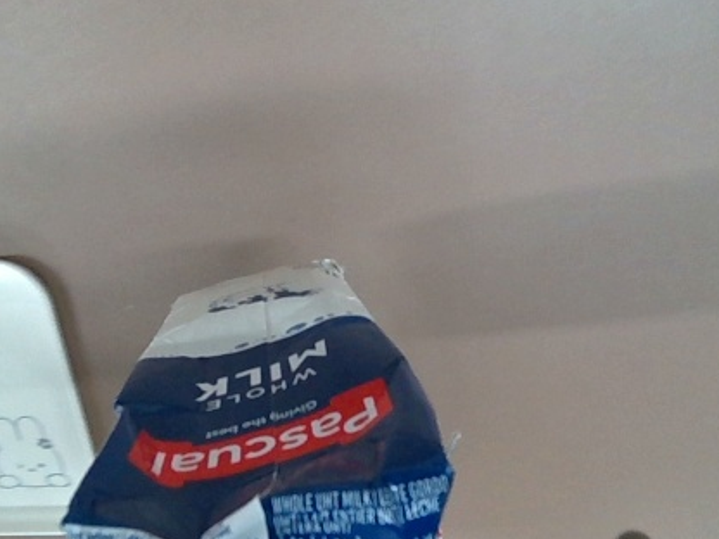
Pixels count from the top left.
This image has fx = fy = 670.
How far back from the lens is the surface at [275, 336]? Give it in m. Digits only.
0.196
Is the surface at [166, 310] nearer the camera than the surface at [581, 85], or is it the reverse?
surface at [581, 85]
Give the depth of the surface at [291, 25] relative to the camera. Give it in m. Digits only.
0.375
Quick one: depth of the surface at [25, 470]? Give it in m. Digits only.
0.479
